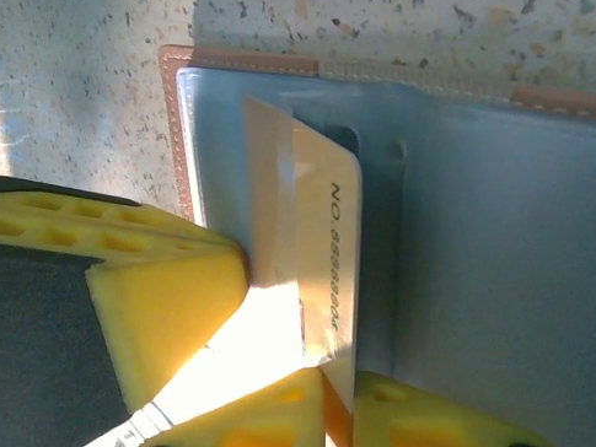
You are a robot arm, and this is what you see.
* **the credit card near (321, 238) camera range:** 8.9 cm
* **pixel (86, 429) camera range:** 10.4 cm
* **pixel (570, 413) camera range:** 7.8 cm
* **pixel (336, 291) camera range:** 8.8 cm
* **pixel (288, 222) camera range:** 10.0 cm
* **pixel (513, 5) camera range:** 6.9 cm
